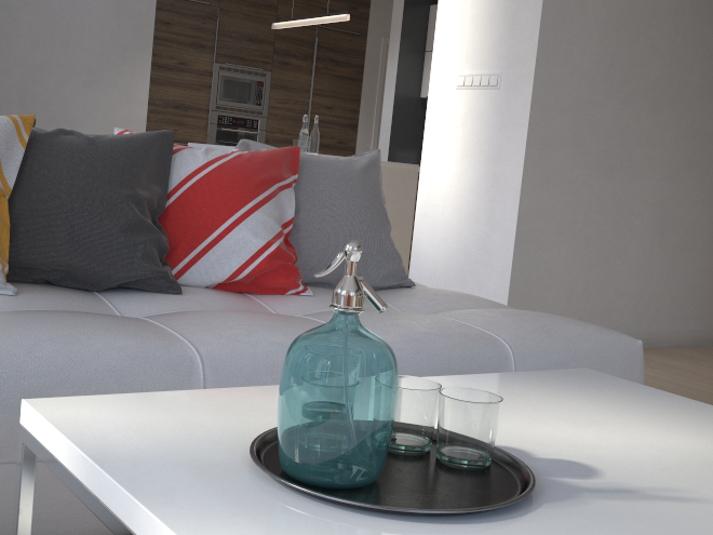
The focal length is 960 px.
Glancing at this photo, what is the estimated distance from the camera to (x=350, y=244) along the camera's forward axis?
103cm

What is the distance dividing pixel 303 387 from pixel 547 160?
366 centimetres

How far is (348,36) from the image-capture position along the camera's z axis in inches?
371

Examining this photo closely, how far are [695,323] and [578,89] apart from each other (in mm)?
1623

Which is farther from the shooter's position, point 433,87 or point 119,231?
point 433,87

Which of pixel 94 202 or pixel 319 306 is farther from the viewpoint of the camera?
pixel 319 306

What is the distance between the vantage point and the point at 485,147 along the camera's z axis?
15.1 ft

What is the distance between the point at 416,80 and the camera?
8.29 metres

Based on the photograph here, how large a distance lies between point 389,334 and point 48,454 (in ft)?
3.67

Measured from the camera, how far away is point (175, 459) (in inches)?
42.2

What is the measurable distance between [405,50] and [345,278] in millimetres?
7387

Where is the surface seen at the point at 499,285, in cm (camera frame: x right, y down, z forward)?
(67, 9, 451)

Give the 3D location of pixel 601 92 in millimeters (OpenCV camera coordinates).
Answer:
(1184, -848, 4624)

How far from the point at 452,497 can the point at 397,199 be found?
17.2 feet

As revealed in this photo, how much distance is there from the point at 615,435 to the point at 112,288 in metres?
1.40

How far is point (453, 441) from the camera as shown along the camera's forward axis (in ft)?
3.74

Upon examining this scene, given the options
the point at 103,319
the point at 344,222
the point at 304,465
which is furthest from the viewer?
the point at 344,222

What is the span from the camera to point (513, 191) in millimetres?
4447

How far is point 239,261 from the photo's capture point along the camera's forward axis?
251 centimetres

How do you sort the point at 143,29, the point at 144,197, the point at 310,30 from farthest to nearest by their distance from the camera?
the point at 310,30
the point at 143,29
the point at 144,197

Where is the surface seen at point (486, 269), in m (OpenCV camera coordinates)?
(0.62, 0.01, 4.58)

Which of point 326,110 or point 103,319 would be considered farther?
point 326,110

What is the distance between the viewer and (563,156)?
4537 millimetres
